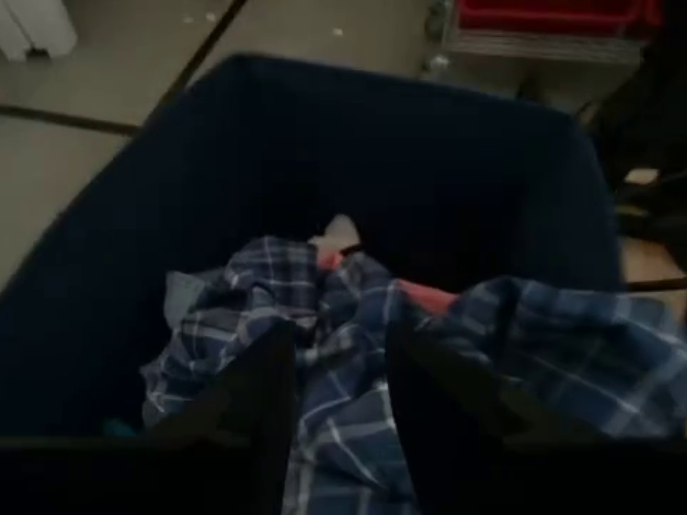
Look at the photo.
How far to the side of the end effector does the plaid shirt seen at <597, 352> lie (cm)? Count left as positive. -12.5
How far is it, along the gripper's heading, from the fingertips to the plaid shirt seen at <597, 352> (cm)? 8.6
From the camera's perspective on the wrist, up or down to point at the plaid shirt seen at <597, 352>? down
